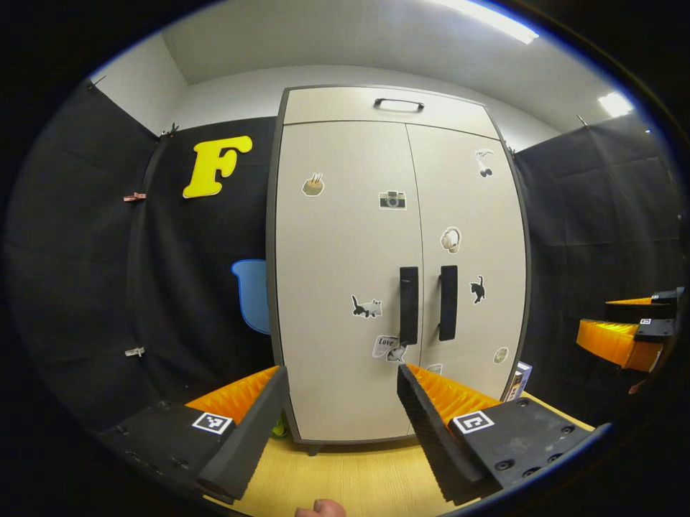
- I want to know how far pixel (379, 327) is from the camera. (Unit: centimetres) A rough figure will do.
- 37 centimeters
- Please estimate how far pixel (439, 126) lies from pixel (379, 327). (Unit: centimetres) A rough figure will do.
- 49 centimeters
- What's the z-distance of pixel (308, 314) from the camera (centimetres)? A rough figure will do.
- 36 centimeters
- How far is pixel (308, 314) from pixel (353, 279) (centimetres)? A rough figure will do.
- 10 centimeters
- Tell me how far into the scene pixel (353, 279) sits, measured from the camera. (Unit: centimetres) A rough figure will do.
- 37 centimeters
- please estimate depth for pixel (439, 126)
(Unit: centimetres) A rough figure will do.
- 40 centimeters
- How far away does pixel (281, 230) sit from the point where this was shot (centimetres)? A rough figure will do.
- 37 centimeters
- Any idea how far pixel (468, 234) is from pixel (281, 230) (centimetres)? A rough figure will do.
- 34 centimeters
